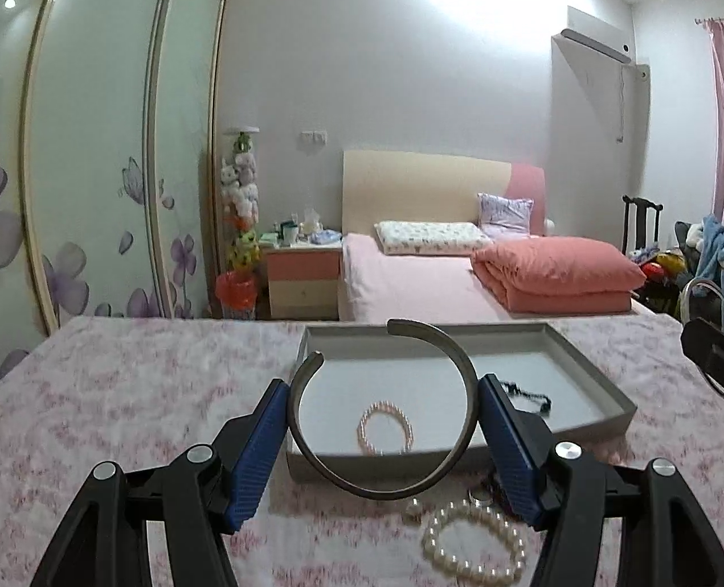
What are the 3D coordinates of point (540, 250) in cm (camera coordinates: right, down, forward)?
(73.3, -17.9, 131.4)

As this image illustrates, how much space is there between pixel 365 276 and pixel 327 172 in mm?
966

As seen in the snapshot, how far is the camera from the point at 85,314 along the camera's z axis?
0.909 meters

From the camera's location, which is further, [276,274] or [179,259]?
[276,274]

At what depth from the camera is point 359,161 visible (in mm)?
2152

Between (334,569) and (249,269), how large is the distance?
2.103 meters

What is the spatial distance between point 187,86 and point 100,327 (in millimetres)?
1678

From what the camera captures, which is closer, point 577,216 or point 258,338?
point 258,338

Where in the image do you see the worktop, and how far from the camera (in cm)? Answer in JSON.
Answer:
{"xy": [101, 379], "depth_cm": 33.0}

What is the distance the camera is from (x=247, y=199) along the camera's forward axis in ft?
6.671

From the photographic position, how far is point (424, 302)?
1.366 meters

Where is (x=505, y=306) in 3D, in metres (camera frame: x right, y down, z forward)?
(0.573, 0.054, 1.328)

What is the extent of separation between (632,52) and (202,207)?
3786 mm

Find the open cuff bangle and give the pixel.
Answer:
[465, 379]

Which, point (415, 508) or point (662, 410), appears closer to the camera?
point (415, 508)

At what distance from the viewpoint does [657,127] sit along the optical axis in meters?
1.974

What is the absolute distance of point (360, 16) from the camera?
1832mm

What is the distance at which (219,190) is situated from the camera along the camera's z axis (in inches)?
81.48

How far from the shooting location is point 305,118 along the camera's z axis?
207.1 centimetres
